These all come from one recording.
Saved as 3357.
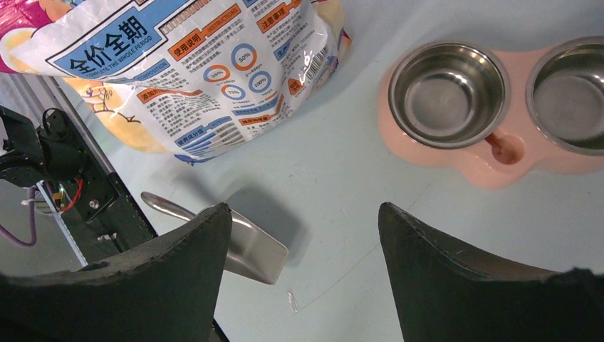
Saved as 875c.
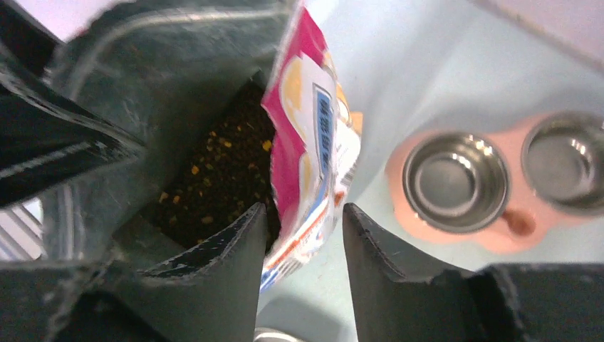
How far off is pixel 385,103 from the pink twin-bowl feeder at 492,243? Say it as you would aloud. Twenty-four centimetres
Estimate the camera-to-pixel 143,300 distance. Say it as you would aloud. Five centimetres
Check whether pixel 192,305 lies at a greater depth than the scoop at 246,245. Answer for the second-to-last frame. No
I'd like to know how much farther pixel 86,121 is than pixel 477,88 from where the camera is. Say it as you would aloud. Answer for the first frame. Fourteen centimetres
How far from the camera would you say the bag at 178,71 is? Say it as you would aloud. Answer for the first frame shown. Twenty-seven centimetres
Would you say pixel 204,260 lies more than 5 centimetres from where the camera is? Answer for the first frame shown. Yes
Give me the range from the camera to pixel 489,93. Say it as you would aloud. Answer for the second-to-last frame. Thirty-six centimetres
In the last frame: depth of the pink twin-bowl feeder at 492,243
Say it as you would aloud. Forty centimetres
